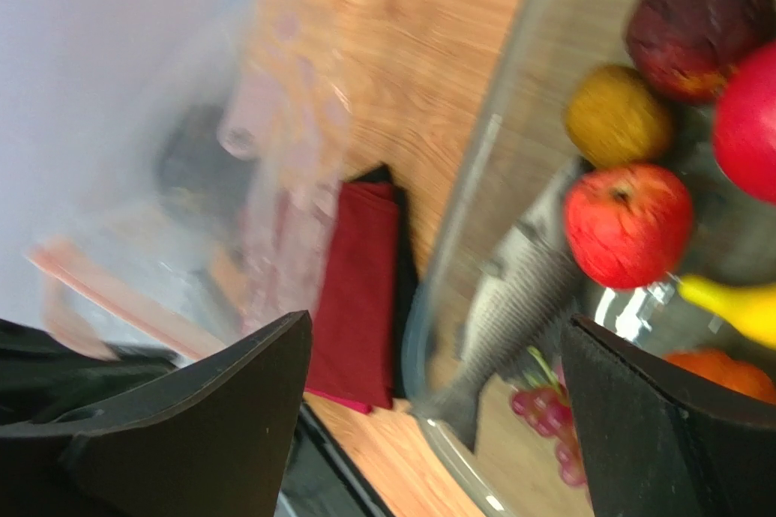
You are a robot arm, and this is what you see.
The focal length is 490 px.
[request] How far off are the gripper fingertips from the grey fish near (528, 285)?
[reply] Around 7.3in, I'd say.
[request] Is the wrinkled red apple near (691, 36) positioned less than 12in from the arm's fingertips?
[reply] yes
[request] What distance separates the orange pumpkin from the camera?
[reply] I'd estimate 9.6in.
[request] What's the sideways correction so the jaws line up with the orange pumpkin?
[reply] 6.1in right.
